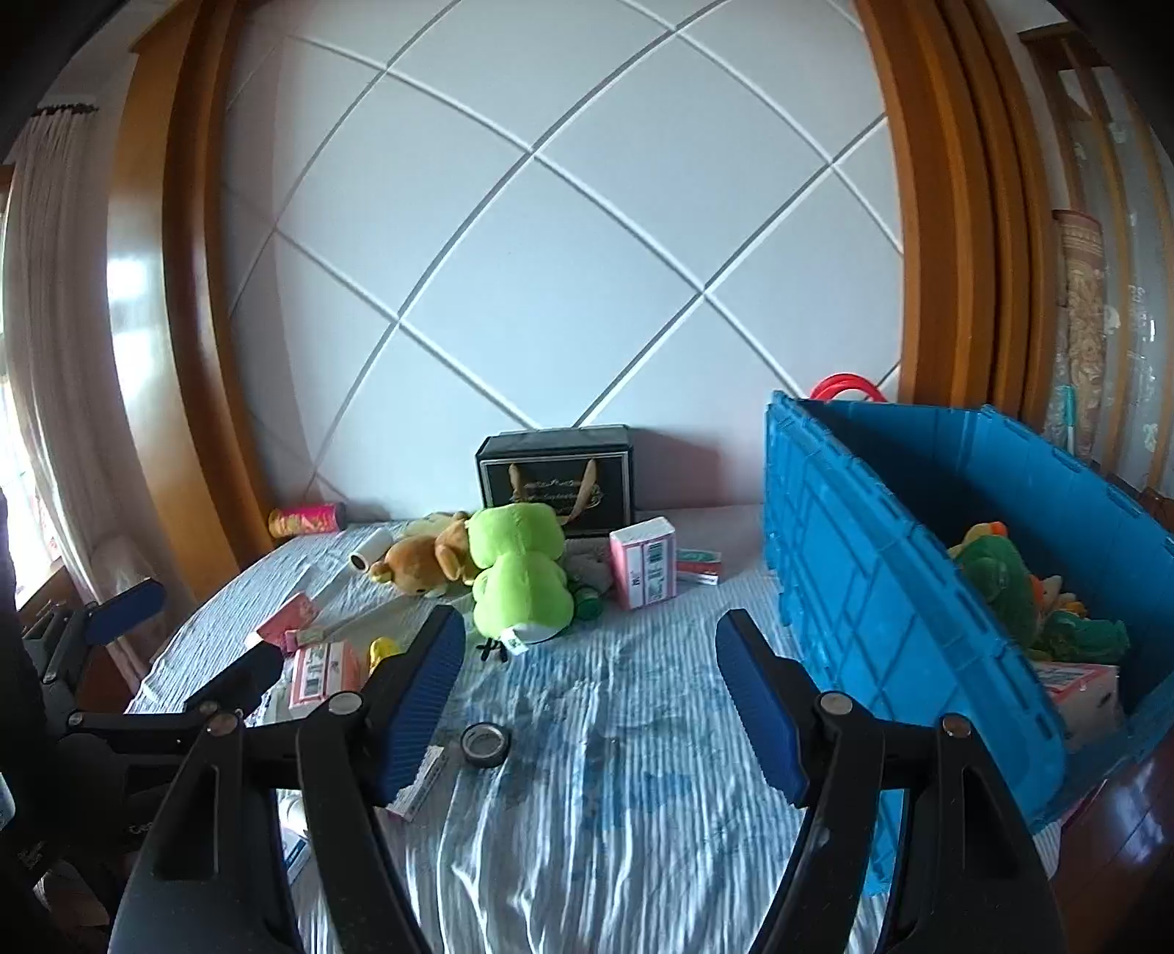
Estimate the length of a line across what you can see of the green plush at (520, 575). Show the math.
Real span ≈ 19.5 cm
Edge pixels: (515, 503), (526, 642)
Span in pixels = √((526 - 515)² + (642 - 503)²) = 139 px
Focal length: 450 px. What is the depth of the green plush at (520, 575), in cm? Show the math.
Depth = focal length × real span / span in pixels = 450 × 19.5 / 139 = 63.1 cm
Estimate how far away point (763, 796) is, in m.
0.359
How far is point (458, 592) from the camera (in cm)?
71.8
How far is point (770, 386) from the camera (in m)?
0.842
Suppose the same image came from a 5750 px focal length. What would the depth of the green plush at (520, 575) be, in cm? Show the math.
Depth = focal length × real span / span in pixels = 5750 × 19.5 / 139 = 806.7 cm
